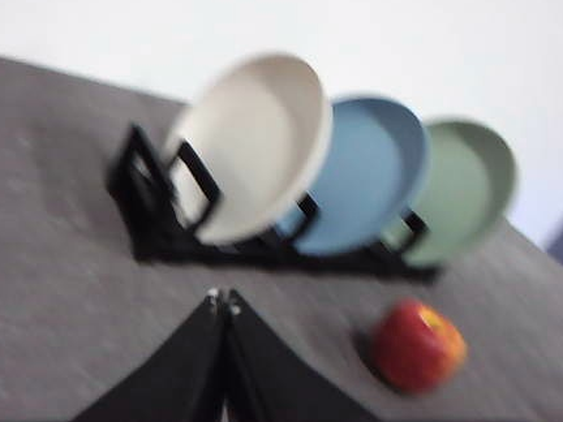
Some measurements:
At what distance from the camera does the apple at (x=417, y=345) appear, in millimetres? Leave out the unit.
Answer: 493
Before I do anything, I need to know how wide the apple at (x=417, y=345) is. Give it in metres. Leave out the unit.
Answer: 0.075
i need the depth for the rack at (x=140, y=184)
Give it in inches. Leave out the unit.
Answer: 21.7
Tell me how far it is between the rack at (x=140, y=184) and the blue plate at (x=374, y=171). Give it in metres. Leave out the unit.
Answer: 0.246
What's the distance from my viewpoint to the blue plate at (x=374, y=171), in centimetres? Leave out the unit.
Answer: 61.9
